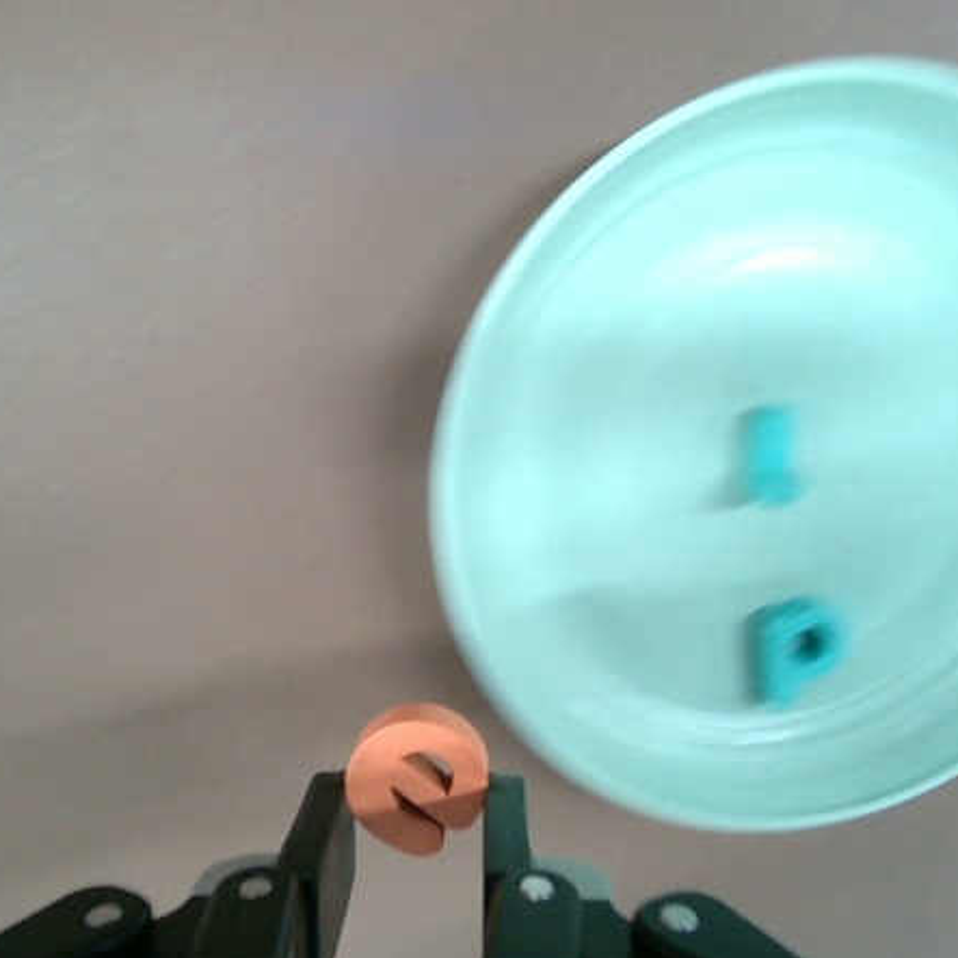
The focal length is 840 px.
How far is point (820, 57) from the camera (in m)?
0.210
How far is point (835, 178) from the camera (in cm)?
21.1
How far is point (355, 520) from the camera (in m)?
0.231
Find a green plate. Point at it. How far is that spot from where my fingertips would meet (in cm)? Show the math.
Where the fingertips would meet: pixel (421, 827), depth ≈ 16.4 cm
Green plate: pixel (876, 254), depth ≈ 22.0 cm
Ahead = object depth - fingertip depth = 22.0 - 16.4 = 5.6 cm
Right of the fingertips ≈ 11.7 cm
Down from the fingertips ≈ -13.1 cm
Total distance = √(ahead² + right² + down²) = √(5.6² + 11.7² + (-13.1)²) = 18.4 cm
